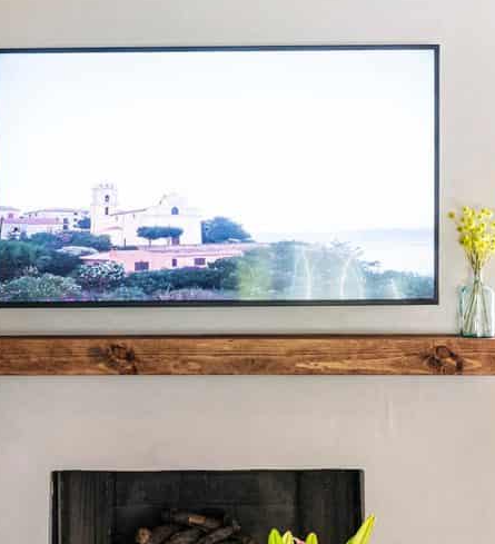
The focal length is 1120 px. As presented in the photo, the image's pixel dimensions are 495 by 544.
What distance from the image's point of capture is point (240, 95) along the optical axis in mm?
3533

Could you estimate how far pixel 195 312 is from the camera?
3.54m

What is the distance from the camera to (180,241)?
3.52 metres

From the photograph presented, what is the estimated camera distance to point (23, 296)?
3.50 m

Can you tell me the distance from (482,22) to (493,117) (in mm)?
296

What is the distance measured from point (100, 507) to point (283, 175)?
127 centimetres

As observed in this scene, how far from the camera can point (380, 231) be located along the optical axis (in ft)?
11.6

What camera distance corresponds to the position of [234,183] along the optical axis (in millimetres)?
3526

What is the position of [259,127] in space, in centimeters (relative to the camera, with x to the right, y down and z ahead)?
(4, -45, 354)

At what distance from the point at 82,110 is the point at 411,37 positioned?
1056 mm

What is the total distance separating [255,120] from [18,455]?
1297 millimetres

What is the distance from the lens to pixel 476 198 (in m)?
3.58

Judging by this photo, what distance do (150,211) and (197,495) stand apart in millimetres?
1004

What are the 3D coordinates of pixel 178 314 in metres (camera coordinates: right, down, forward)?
(-0.22, 0.13, 3.54)

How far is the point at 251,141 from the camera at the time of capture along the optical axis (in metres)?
3.53

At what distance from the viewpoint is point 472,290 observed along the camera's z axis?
3504mm

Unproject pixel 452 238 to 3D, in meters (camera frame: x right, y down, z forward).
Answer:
(0.64, -0.10, 3.56)

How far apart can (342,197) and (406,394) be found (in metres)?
0.65
